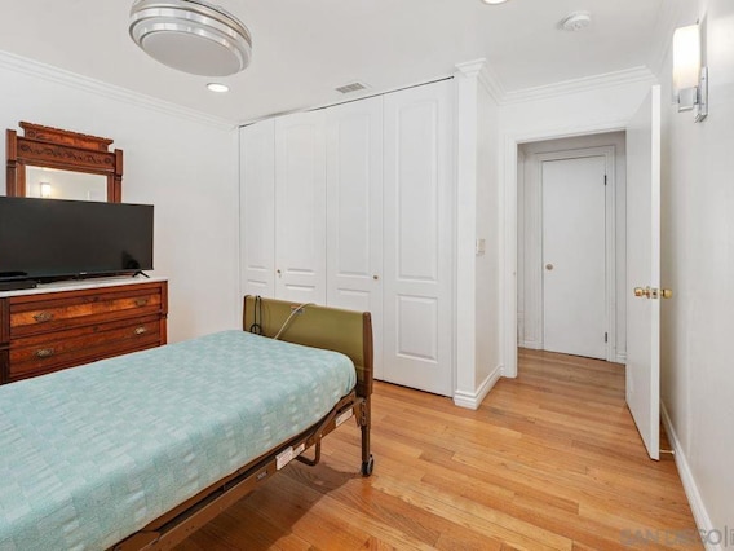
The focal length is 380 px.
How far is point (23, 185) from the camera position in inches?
103

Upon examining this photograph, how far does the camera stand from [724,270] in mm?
1410

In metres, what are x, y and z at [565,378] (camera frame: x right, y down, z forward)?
(1.79, 0.93, 3.45)

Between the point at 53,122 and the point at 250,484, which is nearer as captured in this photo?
the point at 250,484

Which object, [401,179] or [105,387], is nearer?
[105,387]

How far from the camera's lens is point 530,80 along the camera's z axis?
3.05m

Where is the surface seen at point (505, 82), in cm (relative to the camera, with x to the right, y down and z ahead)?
(112, -156, 308)

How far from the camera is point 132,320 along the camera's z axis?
2866 mm

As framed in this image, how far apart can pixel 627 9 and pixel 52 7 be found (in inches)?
125

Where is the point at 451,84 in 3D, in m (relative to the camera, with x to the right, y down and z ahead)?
(0.65, -1.46, 2.91)

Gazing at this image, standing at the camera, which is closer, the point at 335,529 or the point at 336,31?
the point at 335,529

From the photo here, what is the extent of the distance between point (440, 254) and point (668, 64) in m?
1.85

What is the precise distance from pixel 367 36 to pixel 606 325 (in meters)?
3.54

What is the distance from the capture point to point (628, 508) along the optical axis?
1.76 meters

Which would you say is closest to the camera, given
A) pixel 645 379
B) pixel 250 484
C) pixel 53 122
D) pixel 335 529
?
pixel 250 484

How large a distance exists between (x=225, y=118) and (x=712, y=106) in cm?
396

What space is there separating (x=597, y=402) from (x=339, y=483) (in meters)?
2.14

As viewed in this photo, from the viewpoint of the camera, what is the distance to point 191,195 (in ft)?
12.7

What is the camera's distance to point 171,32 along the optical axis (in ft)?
4.83

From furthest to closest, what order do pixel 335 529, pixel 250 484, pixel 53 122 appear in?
pixel 53 122
pixel 335 529
pixel 250 484

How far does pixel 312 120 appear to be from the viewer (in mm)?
3633

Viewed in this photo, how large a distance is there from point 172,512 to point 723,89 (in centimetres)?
238

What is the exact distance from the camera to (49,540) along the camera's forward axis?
32.0 inches
